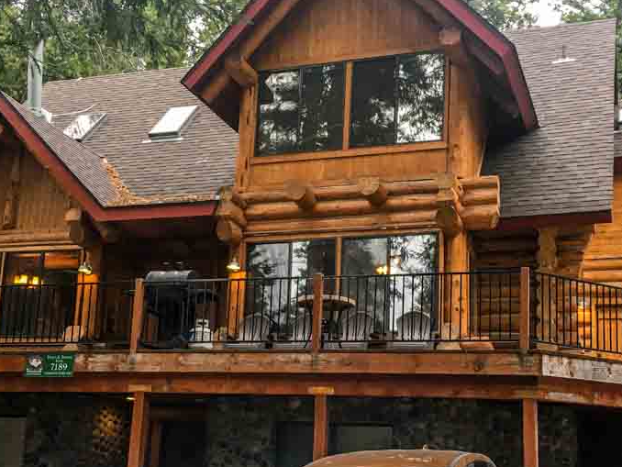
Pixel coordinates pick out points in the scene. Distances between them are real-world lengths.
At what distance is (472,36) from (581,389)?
5600 mm

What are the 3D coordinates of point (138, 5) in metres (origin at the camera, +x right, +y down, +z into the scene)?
(-1.60, -2.10, 8.13)

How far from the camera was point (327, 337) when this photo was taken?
493 inches

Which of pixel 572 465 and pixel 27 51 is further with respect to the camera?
pixel 572 465

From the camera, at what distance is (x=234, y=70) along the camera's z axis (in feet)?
48.5

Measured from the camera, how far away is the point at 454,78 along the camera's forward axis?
44.7ft

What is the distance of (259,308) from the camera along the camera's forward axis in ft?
45.3

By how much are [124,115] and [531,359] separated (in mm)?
13122

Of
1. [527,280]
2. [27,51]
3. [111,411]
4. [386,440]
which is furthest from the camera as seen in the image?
[111,411]

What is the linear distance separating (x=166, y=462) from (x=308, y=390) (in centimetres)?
495

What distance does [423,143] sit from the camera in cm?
1357

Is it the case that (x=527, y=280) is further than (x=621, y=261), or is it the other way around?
(x=621, y=261)

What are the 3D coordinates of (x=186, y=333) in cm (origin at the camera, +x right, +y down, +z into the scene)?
(-197, 159, 1362)

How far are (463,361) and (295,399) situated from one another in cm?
323

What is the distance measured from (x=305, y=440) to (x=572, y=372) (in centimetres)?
436

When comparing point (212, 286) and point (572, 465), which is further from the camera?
point (212, 286)

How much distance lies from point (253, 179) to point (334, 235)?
181 centimetres

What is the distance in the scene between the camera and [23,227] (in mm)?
16602

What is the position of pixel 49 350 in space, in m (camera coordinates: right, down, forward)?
(-4.14, 1.85, 13.67)

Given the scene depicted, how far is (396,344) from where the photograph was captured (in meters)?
12.0

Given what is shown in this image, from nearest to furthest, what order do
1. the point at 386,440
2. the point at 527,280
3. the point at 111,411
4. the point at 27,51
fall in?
the point at 27,51 < the point at 527,280 < the point at 386,440 < the point at 111,411

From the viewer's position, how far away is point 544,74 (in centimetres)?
1804

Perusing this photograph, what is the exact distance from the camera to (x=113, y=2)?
26.7ft
